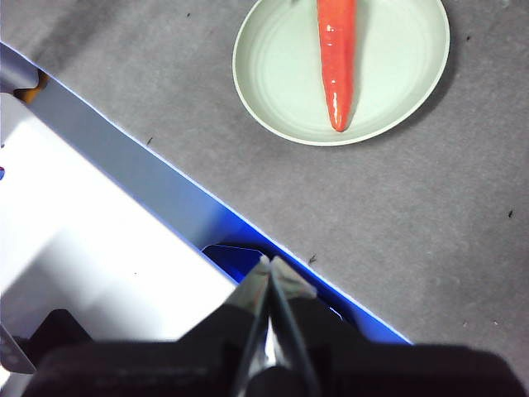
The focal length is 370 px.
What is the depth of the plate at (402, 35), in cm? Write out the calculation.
Actual size ≈ 19.1 cm
Edges: (233, 72), (441, 72)
Apparent size = 441 - 233 = 208 px
Distance = focal length × actual size / apparent size = 370 × 19.1 / 208 = 34.0 cm
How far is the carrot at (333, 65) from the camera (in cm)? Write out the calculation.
Actual size ≈ 2.9 cm
Edges: (321, 65), (353, 65)
Apparent size = 353 - 321 = 32 px
Distance = focal length × actual size / apparent size = 370 × 2.9 / 32 = 33.5 cm
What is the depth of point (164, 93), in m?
0.417
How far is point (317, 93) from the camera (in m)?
0.366
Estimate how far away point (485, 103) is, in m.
0.325
